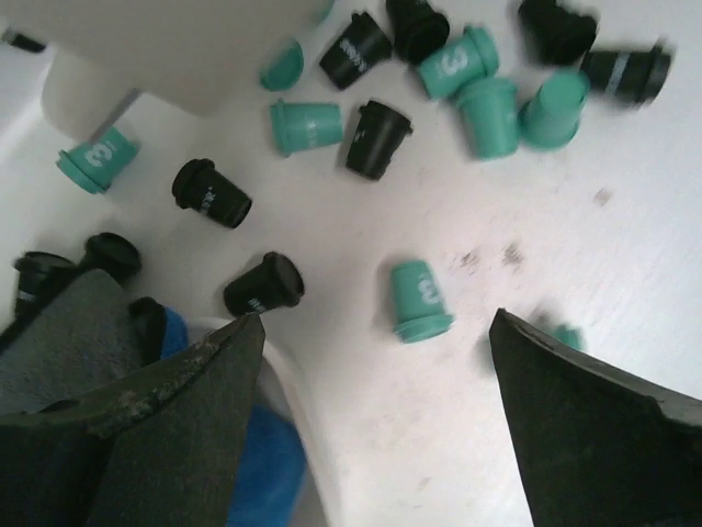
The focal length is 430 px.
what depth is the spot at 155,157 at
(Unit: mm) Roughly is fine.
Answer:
304 millimeters
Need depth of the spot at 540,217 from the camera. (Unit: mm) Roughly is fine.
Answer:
267 millimeters
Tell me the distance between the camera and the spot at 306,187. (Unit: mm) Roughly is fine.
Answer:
288 millimeters
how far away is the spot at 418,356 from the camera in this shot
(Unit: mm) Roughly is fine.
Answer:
267 millimeters
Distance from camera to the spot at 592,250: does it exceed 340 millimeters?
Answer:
no
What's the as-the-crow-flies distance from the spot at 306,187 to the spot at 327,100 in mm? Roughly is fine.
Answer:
62 millimeters
